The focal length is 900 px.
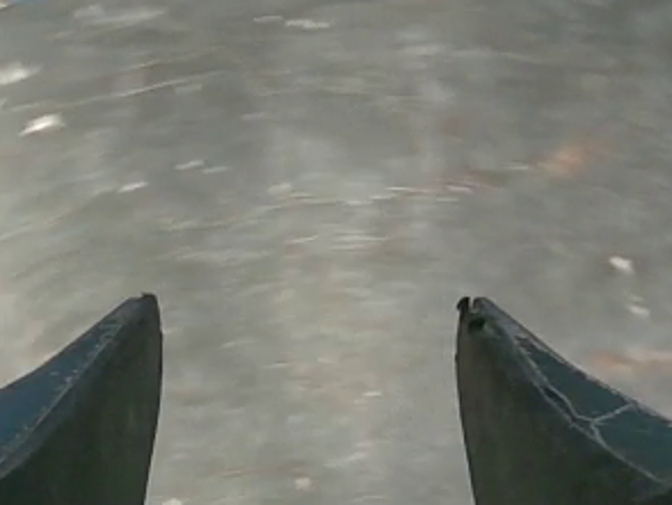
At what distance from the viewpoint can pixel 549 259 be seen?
1.355 feet

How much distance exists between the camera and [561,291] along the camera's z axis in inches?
16.37

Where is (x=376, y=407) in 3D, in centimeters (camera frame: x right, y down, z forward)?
(1.8, 7.1, 41.3)

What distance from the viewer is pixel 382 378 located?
412mm

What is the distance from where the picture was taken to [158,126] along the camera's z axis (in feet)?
1.26

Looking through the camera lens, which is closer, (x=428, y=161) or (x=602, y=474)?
(x=602, y=474)

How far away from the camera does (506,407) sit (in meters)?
0.11

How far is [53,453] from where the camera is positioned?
89mm

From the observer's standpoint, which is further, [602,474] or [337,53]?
[337,53]

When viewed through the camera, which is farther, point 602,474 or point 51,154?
point 51,154

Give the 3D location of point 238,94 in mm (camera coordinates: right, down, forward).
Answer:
(-42, -69, 385)

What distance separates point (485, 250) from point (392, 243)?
0.04m

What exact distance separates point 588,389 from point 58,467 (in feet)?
0.19

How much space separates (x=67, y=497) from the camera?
0.09 metres

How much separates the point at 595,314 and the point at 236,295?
0.17m

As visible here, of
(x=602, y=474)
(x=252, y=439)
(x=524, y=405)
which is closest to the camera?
(x=602, y=474)

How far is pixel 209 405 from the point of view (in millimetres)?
404

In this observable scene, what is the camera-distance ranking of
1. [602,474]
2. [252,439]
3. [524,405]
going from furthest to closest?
[252,439], [524,405], [602,474]

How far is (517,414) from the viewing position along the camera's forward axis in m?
0.10

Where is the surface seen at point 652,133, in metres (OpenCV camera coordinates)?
(0.145, -0.055, 0.410)

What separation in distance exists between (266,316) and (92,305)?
0.08 meters

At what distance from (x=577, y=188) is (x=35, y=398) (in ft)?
1.13

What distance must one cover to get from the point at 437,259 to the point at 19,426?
325mm
